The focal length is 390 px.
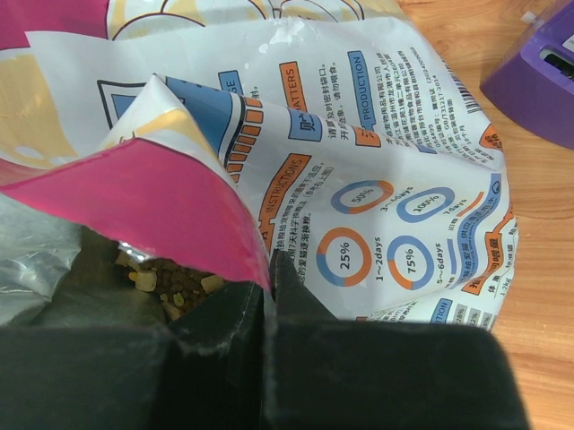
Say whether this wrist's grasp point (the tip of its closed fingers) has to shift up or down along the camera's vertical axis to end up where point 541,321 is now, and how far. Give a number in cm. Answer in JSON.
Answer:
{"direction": "down", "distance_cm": 6.9}

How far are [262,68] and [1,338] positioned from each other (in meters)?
0.16

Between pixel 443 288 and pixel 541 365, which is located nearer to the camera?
pixel 443 288

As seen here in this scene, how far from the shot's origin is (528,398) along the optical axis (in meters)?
0.32

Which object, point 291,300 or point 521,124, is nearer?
point 291,300

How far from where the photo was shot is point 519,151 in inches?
12.62

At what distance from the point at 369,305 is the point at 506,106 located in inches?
9.23

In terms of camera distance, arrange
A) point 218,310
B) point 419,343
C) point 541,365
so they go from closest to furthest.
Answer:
point 419,343
point 218,310
point 541,365

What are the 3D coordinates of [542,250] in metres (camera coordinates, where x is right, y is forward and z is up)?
(0.208, 0.315, -0.029)

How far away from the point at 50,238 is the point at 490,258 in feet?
0.89

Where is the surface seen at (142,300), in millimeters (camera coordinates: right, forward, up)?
(-117, 307, -69)

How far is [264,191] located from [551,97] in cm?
23.3

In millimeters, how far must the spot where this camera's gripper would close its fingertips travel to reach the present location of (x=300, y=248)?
26

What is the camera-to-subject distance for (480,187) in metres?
0.20

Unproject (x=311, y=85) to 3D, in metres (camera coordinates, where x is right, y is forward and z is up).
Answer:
(0.012, 0.182, 0.061)

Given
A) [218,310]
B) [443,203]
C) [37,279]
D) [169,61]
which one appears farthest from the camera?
[37,279]

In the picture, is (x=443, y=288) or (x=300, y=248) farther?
(x=443, y=288)

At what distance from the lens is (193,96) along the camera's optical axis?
0.452 ft

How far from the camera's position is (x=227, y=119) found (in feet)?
0.47

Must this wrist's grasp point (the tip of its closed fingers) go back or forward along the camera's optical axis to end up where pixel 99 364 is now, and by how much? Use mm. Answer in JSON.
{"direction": "back", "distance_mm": 117}

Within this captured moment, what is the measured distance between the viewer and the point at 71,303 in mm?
270

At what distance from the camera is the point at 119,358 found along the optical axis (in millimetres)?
33

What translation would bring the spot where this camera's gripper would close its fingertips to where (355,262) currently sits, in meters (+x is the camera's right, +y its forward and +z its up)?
(0.040, 0.030, -0.005)

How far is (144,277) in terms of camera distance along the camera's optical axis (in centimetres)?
30.8

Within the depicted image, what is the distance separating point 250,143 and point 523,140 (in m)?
0.27

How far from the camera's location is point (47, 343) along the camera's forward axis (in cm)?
3.3
